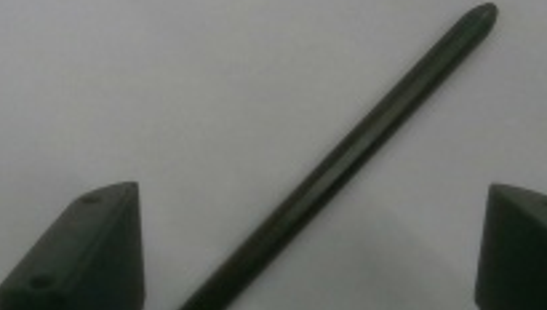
From the thin black pen at (334, 175), how far is pixel (422, 70) (cm)? Just the number. 3.3
How far back from the lens is the thin black pen at (334, 175) (cm)? Just the number. 13.7
Guess how far pixel (526, 161) is from the lens. (in cm) Just the number. 14.3
How far away does pixel (38, 20) sit from the point where this was shot (cm)? Just the number. 13.8
In this image, is pixel (236, 76) over 8.1 cm away from the camera? yes
the camera and pixel (462, 25) less than 6 cm apart? no
Find the real distance, not the image one, between pixel (526, 161) and pixel (236, 52). (in cm) Just the number. 7.5
Estimate the camera's range to pixel (236, 52). (in cm) Just the number. 14.1
